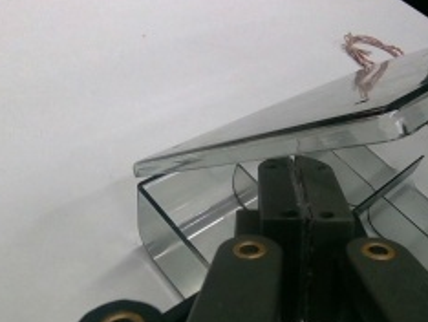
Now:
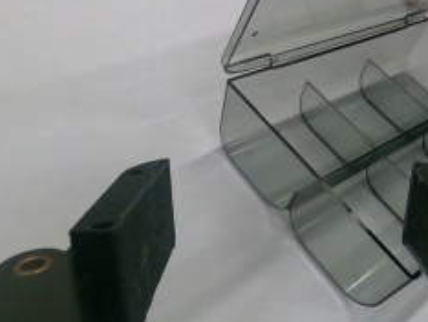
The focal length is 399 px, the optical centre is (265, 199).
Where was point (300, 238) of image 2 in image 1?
out of view
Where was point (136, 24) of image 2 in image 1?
[49, 100]
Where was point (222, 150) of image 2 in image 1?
[144, 252]
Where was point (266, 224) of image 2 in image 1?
out of view
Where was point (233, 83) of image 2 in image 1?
[144, 187]
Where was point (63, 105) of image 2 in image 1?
out of view
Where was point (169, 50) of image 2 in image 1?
[86, 128]
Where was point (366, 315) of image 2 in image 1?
out of view
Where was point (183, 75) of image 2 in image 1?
[102, 158]
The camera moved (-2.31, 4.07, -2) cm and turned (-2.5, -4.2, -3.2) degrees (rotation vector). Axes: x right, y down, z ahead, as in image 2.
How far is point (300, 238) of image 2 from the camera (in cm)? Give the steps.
Match in image 1: out of view, so can't triangulate
Depth ≈ 20.0 cm
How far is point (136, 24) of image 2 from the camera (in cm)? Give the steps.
Match in image 1: (49, 100)
Lens distortion: small
Without the rotation = (49, 100) rotated by (2.5, 4.2, 3.2) degrees = (89, 74)
Parallax in y = 74 − 24 = 50 px
Pixels from centre = 74 − 199 = -125 px
Depth = (focal length × move down − pixels from centre × move ahead) / parallax = (399 × 4.07 − (-125) × (-2)) / 50 = (1623.93 − 250) / 50 = 1373.93 / 50 = 27.5 cm
